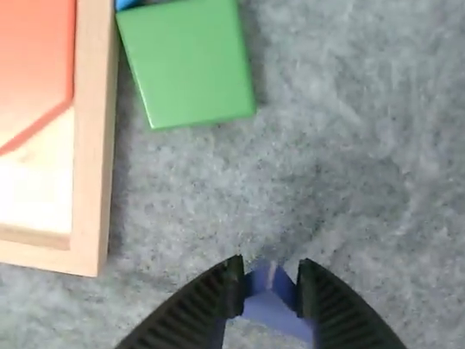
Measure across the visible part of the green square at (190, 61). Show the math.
Physical size ≈ 3.6 cm
Edges: (132, 72), (246, 52)
Size in pixels = √((246 − 132)² + (72 − 52)²) = 116 px
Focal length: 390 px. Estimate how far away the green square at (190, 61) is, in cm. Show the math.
Depth = focal length × physical size ÷ size in pixels = 390 × 3.6 ÷ 116 = 12.1 cm
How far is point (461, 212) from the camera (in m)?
0.148
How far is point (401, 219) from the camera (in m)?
0.149
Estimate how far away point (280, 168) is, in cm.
14.1
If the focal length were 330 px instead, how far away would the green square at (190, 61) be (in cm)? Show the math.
Depth = focal length × physical size ÷ size in pixels = 330 × 3.6 ÷ 116 = 10.2 cm
